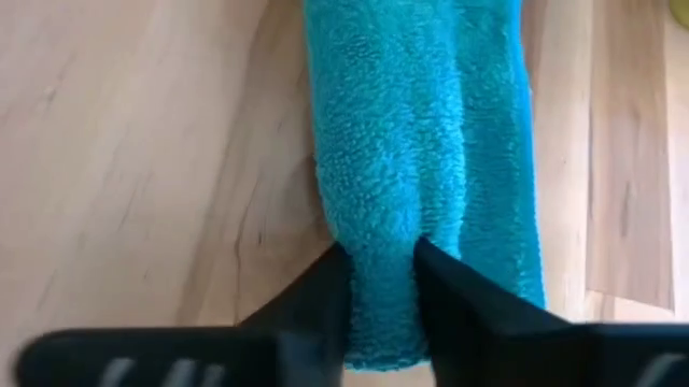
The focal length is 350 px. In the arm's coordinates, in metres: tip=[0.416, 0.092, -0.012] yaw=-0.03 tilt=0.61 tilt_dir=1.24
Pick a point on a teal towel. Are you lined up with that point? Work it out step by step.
Teal towel: at (420, 84)
Where the gripper would land, going straight down: (379, 254)
Error right in the image ≈ 0.010 m
Error up in the image ≈ 0.051 m
Image right, in the arm's axes = (cos(yaw), sin(yaw)) = (cos(-0.03), sin(-0.03)) = (1.000, -0.030)
Image up, in the arm's axes = (-sin(yaw), cos(yaw)) = (0.030, 1.000)
Move = error right × image right + error up × image up = 0.010 × (1.000, -0.030) + 0.051 × (0.030, 1.000) = (0.012, 0.051) m
Target = tip + move = (0.416, 0.092) + (0.012, 0.051) = (0.428, 0.143) m
Distance to move = √(0.012² + 0.051²) = 0.052 m
Lined up (within 0.02 m)? 0.052 ≥ 0.02, so no
